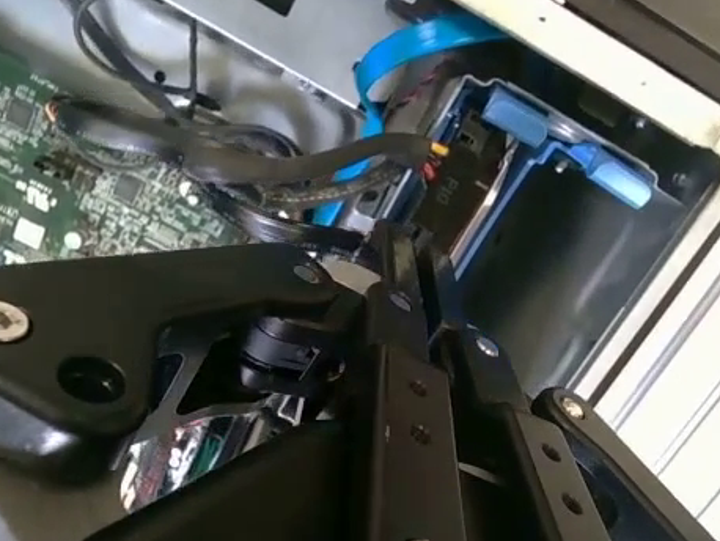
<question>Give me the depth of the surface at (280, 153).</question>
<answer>Roughly 302mm.</answer>
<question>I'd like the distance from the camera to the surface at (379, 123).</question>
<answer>Roughly 202mm.</answer>
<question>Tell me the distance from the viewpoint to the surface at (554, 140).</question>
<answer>Roughly 183mm.</answer>
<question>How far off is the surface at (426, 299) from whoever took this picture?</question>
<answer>Roughly 149mm.</answer>
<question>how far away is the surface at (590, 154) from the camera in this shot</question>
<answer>Roughly 173mm.</answer>
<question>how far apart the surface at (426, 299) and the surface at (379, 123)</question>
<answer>Roughly 77mm.</answer>
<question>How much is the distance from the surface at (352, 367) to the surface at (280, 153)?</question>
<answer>Roughly 213mm.</answer>
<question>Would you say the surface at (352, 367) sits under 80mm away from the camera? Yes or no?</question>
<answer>No.</answer>
